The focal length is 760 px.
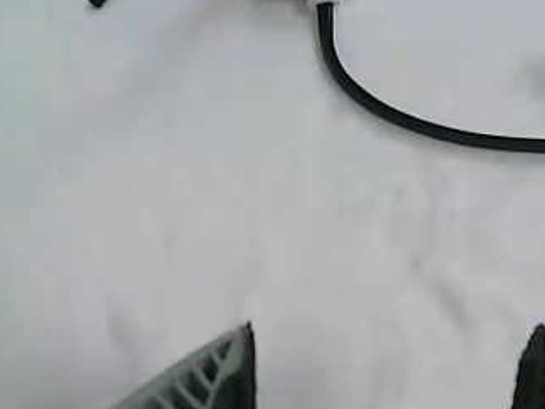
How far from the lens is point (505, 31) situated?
235mm

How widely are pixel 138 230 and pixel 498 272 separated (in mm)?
103

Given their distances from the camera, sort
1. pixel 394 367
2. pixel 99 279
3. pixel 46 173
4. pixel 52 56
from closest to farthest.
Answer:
pixel 394 367 → pixel 99 279 → pixel 46 173 → pixel 52 56

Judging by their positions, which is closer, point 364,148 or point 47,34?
point 364,148

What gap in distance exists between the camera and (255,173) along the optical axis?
226 millimetres

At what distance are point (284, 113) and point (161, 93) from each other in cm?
4.3

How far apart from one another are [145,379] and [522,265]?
0.336 feet

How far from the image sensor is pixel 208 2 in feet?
0.88

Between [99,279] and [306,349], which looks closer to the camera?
[306,349]

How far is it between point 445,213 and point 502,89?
1.81 inches

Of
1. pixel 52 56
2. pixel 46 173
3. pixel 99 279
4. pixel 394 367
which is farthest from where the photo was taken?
pixel 52 56

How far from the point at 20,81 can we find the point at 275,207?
4.29 inches

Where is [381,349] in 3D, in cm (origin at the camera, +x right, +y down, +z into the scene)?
(2.7, 3.7, 19.0)

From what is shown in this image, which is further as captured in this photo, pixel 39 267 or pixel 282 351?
pixel 39 267

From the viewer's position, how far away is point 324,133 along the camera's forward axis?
0.23m

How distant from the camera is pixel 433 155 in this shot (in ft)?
0.71

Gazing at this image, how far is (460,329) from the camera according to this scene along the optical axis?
0.19 meters

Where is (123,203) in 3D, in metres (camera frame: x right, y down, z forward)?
(-0.045, 0.000, 0.230)

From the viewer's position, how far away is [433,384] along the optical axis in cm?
18.3

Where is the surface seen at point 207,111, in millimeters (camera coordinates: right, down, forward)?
(-21, -30, 242)

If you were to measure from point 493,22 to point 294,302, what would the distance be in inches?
4.40

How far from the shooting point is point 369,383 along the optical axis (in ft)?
0.61

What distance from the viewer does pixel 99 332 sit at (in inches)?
8.20
